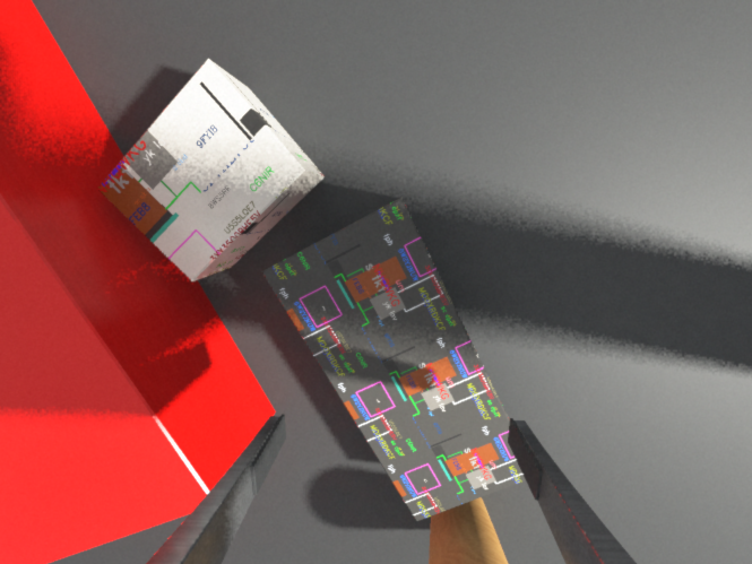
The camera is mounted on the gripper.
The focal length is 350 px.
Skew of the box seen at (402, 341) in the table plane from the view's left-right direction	62 degrees
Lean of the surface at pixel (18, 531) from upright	90 degrees
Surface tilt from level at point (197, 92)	0 degrees
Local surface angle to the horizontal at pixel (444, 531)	84 degrees
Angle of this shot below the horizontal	77 degrees
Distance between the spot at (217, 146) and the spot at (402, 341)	116 mm
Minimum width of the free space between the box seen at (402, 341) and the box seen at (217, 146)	19 mm
